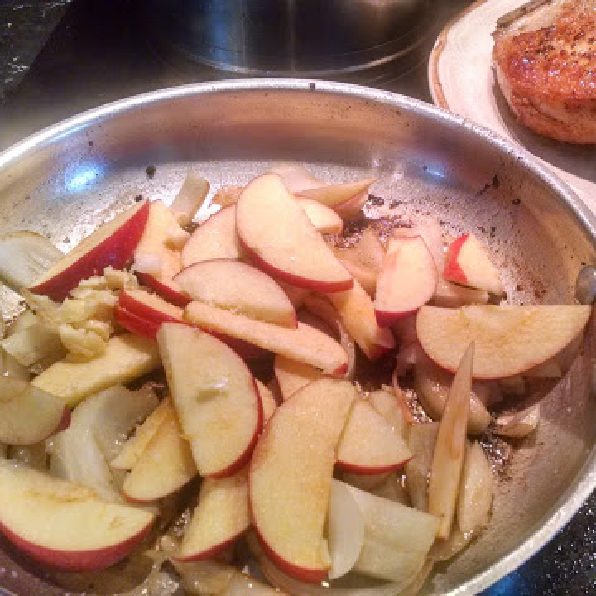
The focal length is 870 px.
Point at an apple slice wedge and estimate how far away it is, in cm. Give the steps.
Pixel: (298, 477)
Edges: (283, 570), (315, 381)
Apparent size = sqrt((315 - 283)^2 + (570 - 381)^2) = 192 px
Real size ≈ 6.5 cm
Distance = focal length * real size / apparent size = 870 * 6.5 / 192 = 29.5 cm
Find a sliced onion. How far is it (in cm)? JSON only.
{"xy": [19, 257], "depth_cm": 36.8}
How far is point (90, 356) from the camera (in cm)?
32.7
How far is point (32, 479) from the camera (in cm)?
29.9
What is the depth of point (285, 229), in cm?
36.9
